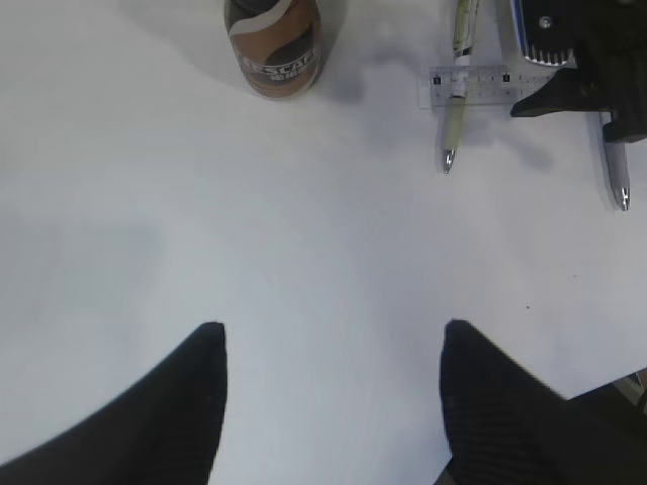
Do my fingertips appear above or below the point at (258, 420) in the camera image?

Above

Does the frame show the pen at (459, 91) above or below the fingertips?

Above

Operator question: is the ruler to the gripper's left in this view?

No

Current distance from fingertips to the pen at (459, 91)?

287mm

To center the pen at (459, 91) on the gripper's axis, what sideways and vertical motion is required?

Right: 93mm, up: 34mm

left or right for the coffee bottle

Left

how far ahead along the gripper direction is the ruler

278mm

